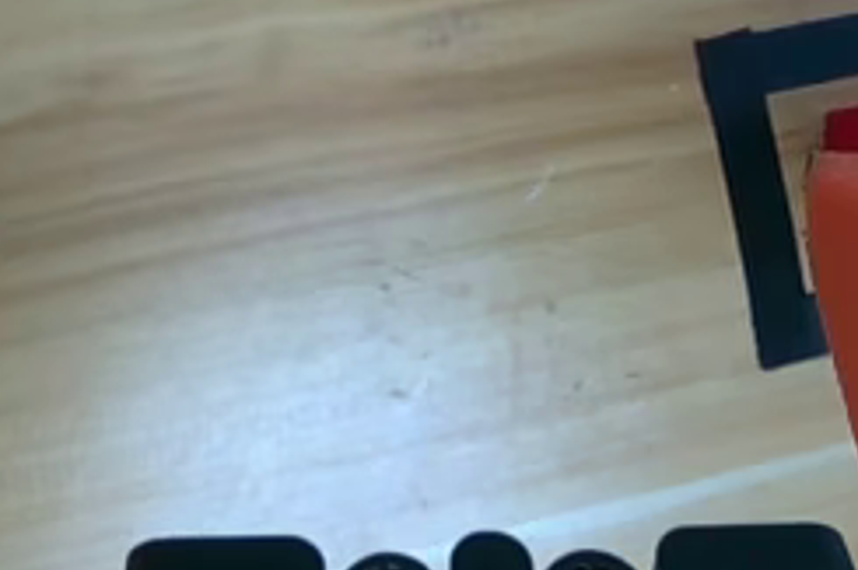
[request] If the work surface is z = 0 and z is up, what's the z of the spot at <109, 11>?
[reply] ~0.0 cm.
